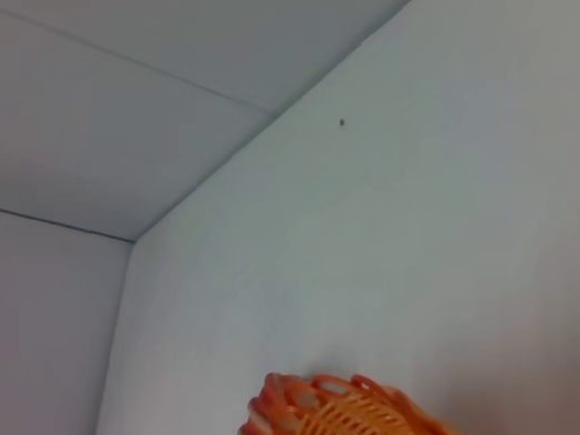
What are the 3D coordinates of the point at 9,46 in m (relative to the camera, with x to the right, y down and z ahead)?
(-0.219, -0.134, 0.528)

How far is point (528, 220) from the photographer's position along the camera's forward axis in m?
0.299

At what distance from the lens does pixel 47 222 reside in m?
0.884

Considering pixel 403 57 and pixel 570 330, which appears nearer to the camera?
pixel 570 330

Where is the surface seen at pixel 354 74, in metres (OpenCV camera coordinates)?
(0.047, -0.105, 0.484)

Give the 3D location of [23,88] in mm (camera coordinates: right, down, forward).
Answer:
(-229, -111, 583)

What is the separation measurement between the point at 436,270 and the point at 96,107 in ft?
1.250

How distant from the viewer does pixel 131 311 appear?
0.836 m

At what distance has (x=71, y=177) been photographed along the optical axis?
2.454 feet

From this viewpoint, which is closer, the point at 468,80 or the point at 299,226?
the point at 468,80

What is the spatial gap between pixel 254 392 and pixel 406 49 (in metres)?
0.265

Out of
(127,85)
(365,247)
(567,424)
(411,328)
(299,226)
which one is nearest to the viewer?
(567,424)

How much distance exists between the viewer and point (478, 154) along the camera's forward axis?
34.0 cm

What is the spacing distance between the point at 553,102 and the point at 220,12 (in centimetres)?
25.3

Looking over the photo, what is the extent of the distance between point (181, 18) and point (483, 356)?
318 millimetres

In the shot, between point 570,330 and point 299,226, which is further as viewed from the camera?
point 299,226

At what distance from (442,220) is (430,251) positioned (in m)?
0.018

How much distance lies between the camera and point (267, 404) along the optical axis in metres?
0.390

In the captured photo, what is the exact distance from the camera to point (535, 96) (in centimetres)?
31.6

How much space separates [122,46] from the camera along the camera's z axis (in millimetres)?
515

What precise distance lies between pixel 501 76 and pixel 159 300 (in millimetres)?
506

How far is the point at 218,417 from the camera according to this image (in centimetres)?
53.3

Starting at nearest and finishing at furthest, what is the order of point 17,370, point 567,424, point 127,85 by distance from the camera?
point 567,424, point 127,85, point 17,370
